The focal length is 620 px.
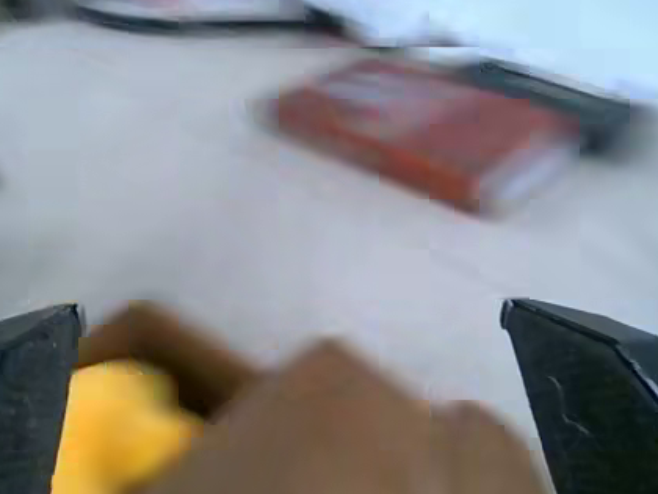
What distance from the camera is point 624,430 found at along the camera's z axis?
0.073 metres

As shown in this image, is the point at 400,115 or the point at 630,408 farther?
the point at 400,115

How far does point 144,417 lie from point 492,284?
0.254 meters

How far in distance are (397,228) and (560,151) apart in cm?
19.6

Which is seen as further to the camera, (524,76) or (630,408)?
(524,76)

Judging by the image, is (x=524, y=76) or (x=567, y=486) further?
(x=524, y=76)

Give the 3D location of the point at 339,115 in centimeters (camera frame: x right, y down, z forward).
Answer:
(0.8, -12.0, 57.5)

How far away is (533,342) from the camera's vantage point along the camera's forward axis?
97 mm

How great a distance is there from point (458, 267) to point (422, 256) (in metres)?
0.026

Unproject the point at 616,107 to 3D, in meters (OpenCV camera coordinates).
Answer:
(0.262, -0.128, 0.598)

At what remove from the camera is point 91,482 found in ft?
0.748

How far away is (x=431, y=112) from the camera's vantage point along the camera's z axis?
58.4 centimetres

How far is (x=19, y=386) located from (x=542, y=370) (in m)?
0.072

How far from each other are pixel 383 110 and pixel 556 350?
517mm

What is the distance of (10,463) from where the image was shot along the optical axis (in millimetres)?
68

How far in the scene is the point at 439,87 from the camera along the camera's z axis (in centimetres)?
63.6

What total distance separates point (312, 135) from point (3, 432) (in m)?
0.517

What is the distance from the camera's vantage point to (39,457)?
0.078 meters

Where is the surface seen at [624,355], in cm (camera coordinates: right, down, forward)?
(3.4, 1.3, 7.5)

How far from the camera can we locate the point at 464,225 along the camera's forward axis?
1.575ft

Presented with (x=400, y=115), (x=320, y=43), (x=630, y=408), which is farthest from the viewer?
(x=320, y=43)

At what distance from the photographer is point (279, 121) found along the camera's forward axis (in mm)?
584

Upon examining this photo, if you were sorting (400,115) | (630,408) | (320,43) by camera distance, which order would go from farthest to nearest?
(320,43) → (400,115) → (630,408)
